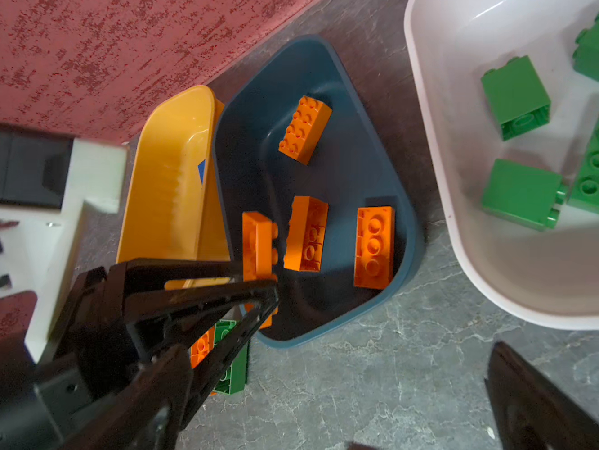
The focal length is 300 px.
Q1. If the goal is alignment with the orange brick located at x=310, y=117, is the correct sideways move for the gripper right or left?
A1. left

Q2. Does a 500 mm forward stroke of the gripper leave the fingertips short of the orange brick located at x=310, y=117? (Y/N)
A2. N.

